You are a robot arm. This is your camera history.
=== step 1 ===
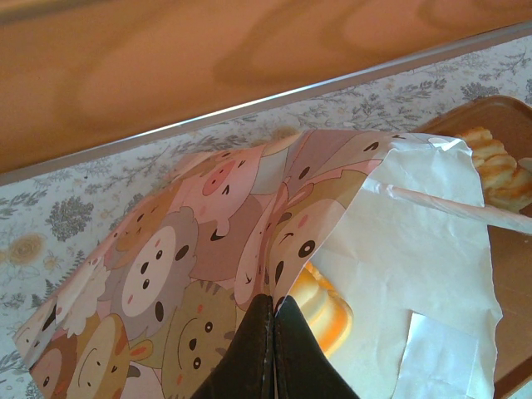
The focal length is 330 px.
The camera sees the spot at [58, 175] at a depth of 44.2 centimetres.
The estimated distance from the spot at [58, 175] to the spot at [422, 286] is 46.3 centimetres.
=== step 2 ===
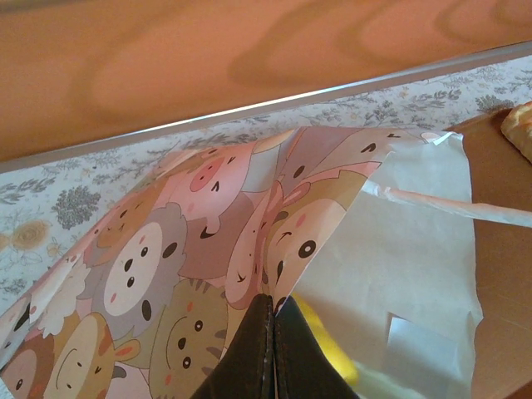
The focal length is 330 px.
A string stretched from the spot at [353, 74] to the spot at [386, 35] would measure 7.2 centimetres.
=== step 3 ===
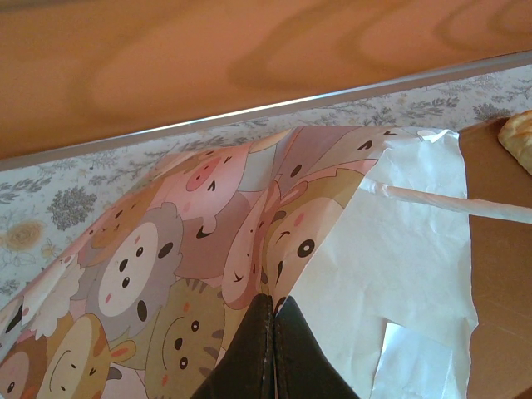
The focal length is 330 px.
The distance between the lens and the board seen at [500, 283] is 33.9 centimetres.
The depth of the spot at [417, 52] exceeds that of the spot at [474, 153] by 9.2 centimetres.
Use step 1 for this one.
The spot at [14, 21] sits 33.5 centimetres from the camera.
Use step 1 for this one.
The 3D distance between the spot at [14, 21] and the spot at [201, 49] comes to 20.1 centimetres.
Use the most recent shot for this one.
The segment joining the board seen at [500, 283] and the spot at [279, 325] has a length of 36.7 centimetres.
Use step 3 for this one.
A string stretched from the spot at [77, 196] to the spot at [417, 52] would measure 55.9 centimetres.
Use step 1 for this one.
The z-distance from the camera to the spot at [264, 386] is 5.5 centimetres.
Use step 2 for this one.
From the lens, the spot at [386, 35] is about 49.6 centimetres away.
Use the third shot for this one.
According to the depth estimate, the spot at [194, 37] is 41.1 centimetres from the camera.
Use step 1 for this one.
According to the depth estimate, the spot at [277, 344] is 6.6 centimetres from the camera.
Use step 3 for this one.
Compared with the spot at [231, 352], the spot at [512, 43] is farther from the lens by 51.1 centimetres.
